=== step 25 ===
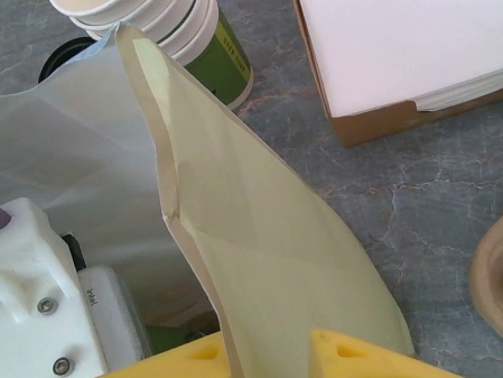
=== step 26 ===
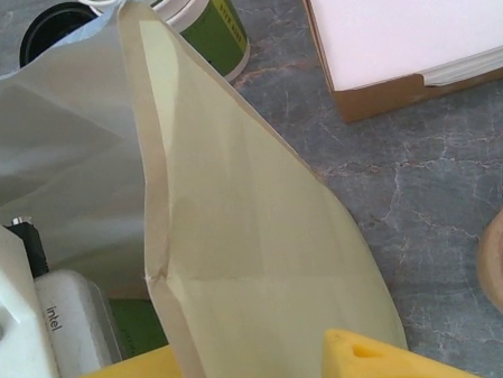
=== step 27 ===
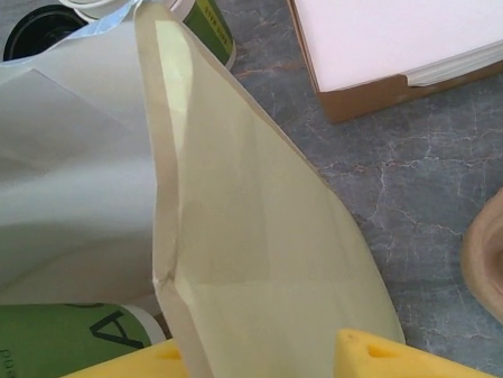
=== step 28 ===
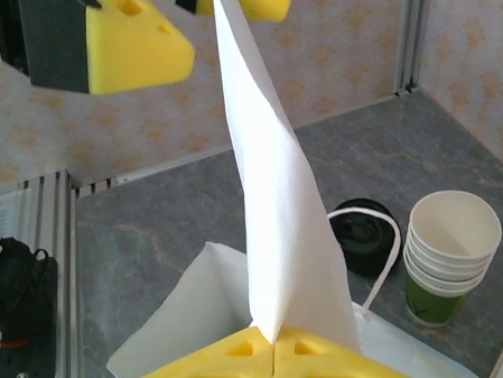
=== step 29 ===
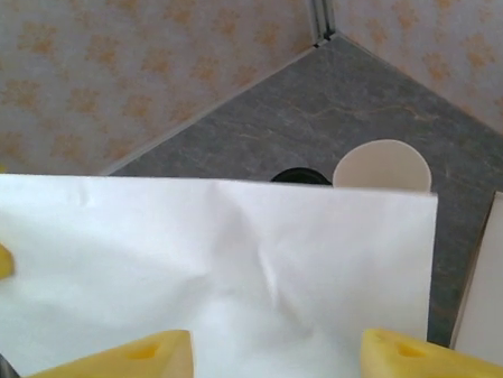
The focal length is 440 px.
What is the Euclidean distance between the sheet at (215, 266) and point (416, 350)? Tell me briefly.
Somewhere around 2.6 inches.

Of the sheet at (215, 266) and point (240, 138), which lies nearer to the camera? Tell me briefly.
The sheet at (215, 266) is closer to the camera.

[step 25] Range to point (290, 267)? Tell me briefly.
It's roughly 4.8 inches from the lens.

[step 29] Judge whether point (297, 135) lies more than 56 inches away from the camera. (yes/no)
no

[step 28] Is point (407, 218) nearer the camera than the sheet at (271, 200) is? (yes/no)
no

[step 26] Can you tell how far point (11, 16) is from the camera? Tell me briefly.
Around 20.7 inches.

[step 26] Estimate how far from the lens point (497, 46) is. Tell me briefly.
10.6 inches, roughly.

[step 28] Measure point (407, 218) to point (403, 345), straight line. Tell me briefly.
Roughly 16.1 inches.

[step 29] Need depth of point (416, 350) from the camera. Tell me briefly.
Depth: 3.1 inches.

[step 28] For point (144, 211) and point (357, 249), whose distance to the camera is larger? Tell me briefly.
Farther: point (144, 211)

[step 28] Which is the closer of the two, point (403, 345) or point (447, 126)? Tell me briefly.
Point (403, 345) is closer to the camera.

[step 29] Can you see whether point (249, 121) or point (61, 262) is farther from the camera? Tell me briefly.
I think point (249, 121).

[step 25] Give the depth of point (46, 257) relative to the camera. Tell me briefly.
5.4 inches, roughly.

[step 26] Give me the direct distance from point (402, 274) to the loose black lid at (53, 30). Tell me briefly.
It comes to 14.3 inches.

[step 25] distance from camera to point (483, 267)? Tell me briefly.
9.0 inches from the camera.

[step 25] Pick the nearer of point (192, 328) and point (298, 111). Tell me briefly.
Point (192, 328) is nearer.

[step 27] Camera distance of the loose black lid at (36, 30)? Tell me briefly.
Approximately 15.6 inches.

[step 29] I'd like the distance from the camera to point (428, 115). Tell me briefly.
Close to 25.7 inches.

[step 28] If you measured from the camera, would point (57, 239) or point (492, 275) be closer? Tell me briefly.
Point (492, 275) is nearer.

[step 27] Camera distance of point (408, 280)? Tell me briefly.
Point (408, 280) sits about 11.9 inches away.

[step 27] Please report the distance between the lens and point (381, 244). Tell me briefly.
Roughly 12.3 inches from the viewpoint.

